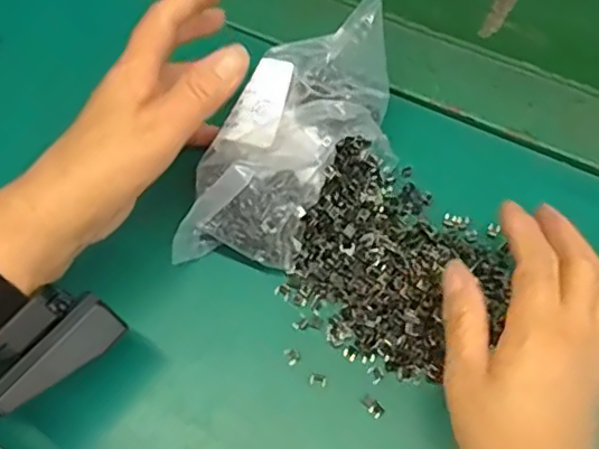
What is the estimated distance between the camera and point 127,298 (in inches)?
14.99

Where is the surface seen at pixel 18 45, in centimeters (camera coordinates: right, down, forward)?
(-30.9, -19.6, 73.2)

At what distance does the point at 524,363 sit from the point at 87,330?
204mm

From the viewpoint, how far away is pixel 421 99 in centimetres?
43.1

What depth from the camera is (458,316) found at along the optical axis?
311mm

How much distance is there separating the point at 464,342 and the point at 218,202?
0.470ft

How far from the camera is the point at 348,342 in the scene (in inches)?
14.41

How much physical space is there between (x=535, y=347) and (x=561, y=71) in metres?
0.24

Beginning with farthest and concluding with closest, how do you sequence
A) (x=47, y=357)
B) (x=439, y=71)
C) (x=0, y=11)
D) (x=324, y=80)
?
1. (x=0, y=11)
2. (x=439, y=71)
3. (x=324, y=80)
4. (x=47, y=357)

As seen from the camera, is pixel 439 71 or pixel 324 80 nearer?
pixel 324 80

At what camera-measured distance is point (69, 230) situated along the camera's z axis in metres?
0.31

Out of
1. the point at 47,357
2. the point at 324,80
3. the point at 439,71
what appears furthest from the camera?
the point at 439,71

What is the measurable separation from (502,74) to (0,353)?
34.7 centimetres

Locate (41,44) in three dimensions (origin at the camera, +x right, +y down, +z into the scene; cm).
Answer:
(-28.9, -20.2, 74.9)

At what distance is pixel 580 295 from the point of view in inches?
12.11

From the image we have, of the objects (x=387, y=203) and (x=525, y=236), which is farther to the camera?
(x=387, y=203)

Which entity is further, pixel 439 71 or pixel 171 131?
pixel 439 71

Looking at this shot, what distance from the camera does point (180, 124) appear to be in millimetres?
315

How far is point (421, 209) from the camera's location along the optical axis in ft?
1.33

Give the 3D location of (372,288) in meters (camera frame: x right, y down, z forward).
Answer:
(0.041, 0.036, 0.368)

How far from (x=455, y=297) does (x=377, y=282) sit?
5.7cm

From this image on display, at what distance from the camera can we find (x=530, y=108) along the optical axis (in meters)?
0.43

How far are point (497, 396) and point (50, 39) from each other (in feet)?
2.15
